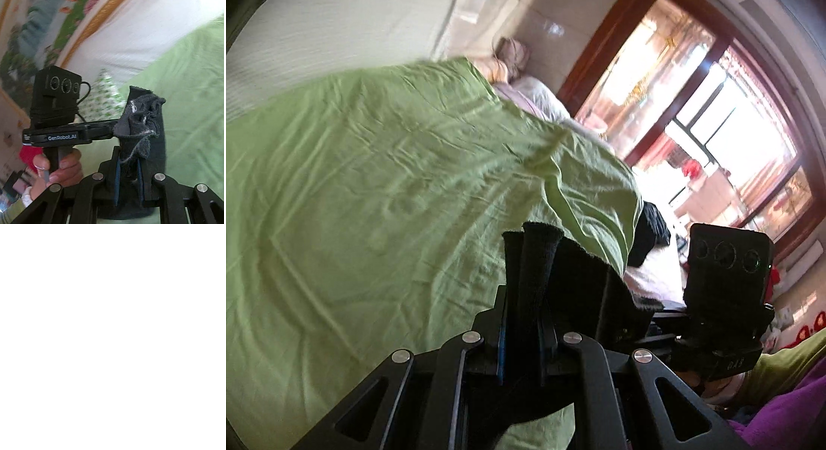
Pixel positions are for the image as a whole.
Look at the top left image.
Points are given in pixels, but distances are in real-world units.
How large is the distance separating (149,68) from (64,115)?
53.1 centimetres

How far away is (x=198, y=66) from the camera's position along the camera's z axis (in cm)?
34.8

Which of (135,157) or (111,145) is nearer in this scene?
(135,157)

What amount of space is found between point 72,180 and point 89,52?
2.160 feet

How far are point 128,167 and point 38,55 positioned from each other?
124.2 cm

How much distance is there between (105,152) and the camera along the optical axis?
1.772 feet

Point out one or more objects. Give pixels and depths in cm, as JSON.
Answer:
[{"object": "white headboard", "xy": [151, 21], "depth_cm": 53.1}, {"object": "green-patterned pillow", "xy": [104, 98], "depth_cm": 71.8}, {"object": "gold-framed floral painting", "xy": [56, 16], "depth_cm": 78.2}]

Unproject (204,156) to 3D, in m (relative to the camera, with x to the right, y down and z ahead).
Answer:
(0.142, 0.071, 0.173)

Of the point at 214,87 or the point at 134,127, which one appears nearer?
the point at 134,127

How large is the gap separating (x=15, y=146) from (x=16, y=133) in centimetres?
65.9

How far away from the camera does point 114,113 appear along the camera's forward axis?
28.03 inches

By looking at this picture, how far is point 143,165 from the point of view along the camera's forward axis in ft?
0.309

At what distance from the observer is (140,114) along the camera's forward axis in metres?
0.123

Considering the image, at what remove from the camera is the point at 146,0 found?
51.0 cm

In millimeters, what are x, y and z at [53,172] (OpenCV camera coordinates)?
(-87, 87, 176)

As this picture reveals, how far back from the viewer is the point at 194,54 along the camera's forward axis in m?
0.407

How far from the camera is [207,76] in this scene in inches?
11.23

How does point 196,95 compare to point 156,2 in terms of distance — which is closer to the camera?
point 196,95
